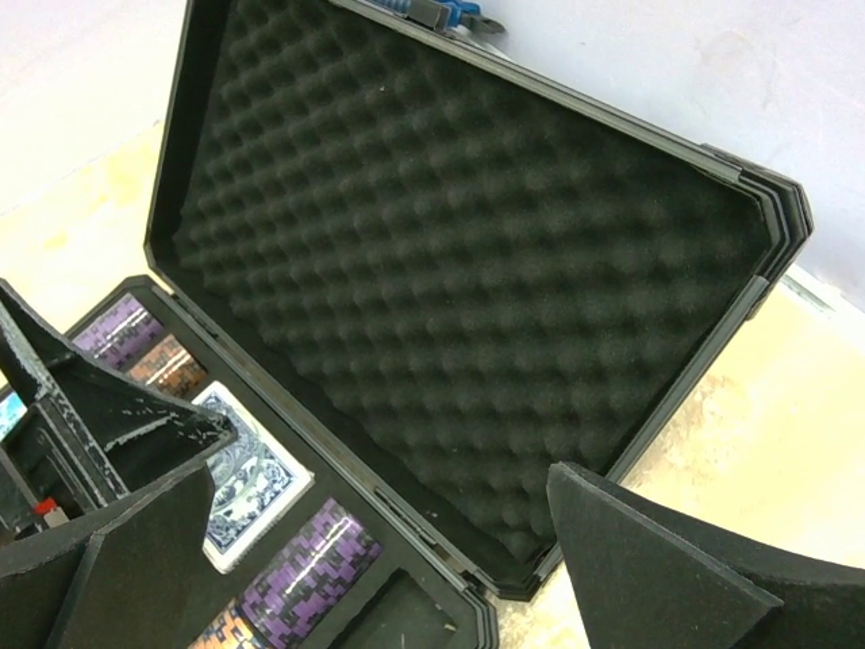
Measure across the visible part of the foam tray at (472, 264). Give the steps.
Actual size ≈ 21.7 cm
Opposite edges: (348, 481), (520, 69)
Size in pixels = √((520 − 348)² + (481 − 69)²) = 446 px
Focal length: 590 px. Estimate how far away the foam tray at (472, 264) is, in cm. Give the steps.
Depth = focal length × actual size ÷ size in pixels = 590 × 21.7 ÷ 446 = 28.7 cm
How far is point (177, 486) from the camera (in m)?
0.12
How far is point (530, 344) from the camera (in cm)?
26.6
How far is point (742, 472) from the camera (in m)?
0.33
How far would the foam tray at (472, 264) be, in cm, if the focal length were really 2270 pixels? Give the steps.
Depth = focal length × actual size ÷ size in pixels = 2270 × 21.7 ÷ 446 = 110.4 cm
